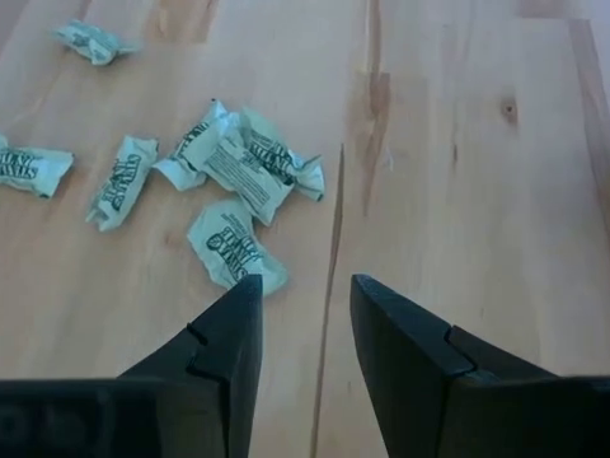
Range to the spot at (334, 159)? about 21.0 cm
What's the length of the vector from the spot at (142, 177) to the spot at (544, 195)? about 19.2 cm
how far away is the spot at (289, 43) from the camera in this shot about 24.2 cm
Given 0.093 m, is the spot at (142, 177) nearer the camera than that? no
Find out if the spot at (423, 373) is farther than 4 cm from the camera yes
